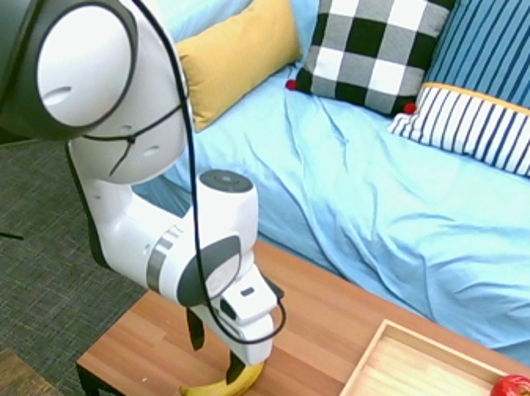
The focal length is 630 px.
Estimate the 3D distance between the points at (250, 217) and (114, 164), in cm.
26.6
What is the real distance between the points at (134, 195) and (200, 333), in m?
0.33
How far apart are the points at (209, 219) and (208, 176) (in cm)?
6.9
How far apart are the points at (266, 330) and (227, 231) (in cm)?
17.1
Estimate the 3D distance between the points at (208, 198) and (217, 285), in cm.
10.6
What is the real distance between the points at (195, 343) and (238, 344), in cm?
14.9
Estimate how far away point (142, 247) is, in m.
0.77
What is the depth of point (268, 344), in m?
0.89
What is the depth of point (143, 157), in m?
0.56
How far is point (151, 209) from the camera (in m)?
0.80
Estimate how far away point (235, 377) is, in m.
0.98
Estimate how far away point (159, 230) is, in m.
0.77
